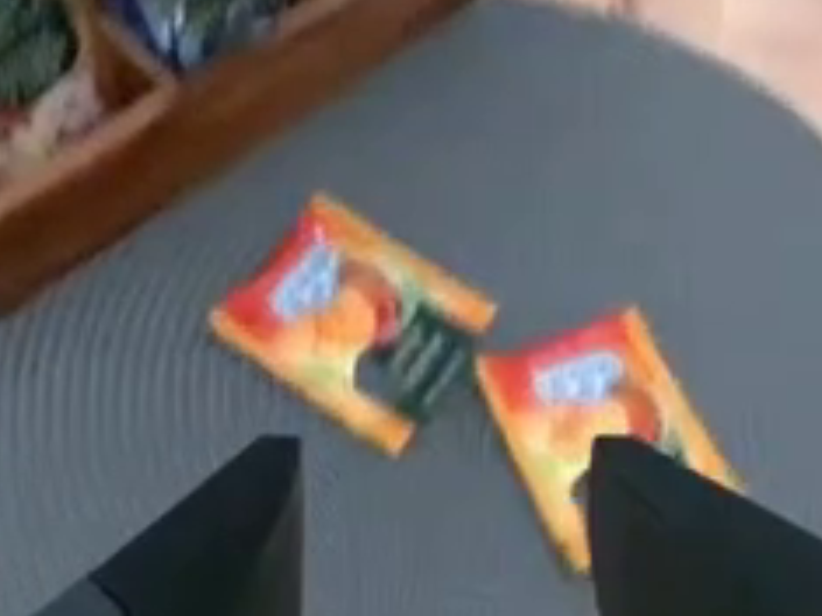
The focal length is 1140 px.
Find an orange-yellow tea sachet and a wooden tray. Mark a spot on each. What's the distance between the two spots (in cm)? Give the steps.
Orange-yellow tea sachet: pixel (351, 316), depth ≈ 37.8 cm
Wooden tray: pixel (8, 232), depth ≈ 33.9 cm
Offset across the image ≈ 10.6 cm
Depth offset = 37.8 − 33.9 = 3.9 cm
Total distance = √(offset across the image² + depth offset²) = √(10.6² + 3.9²) = 11.3 cm
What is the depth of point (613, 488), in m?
0.098
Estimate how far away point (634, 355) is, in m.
0.384
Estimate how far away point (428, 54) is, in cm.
45.1
